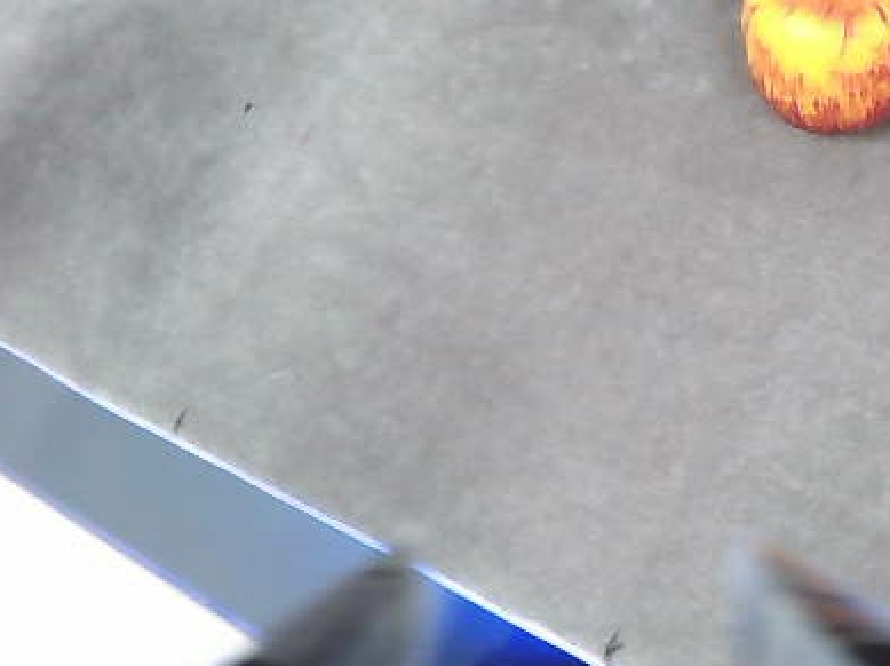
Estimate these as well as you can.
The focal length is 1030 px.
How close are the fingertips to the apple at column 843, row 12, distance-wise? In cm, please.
Looks like 25.3 centimetres.
